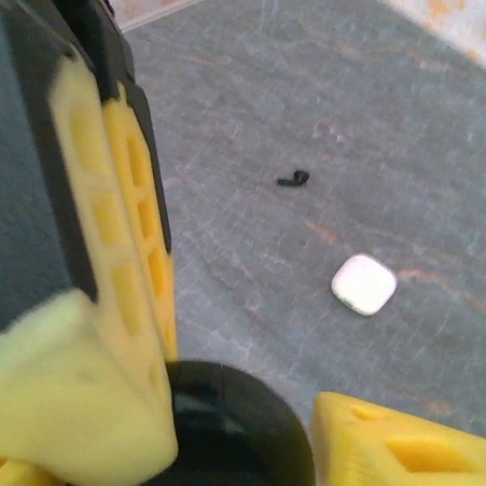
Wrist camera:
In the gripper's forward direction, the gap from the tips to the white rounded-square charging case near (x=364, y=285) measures 9.2 inches.
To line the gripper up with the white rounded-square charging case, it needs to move 5.5 inches to the right.
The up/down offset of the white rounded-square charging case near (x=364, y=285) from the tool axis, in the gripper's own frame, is 4.0 inches down.
